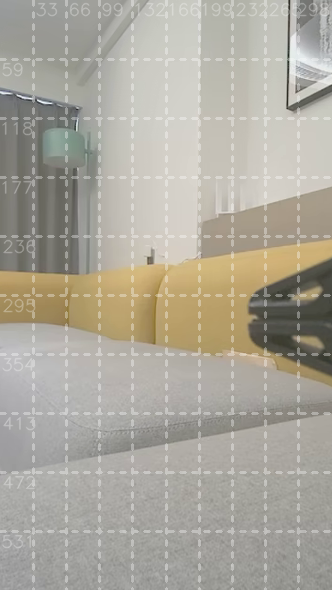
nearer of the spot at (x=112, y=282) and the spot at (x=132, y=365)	The spot at (x=132, y=365).
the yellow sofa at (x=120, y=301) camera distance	6.9 ft.
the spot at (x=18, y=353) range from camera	4.5 ft.
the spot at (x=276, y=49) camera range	7.0 ft.
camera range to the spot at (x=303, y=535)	0.7 ft.
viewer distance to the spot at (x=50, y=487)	1.1 ft.
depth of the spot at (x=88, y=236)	12.2 ft.
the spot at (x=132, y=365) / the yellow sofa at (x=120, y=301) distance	3.8 ft.
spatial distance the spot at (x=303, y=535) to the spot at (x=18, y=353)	4.1 ft.
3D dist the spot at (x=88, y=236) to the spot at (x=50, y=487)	11.4 ft.
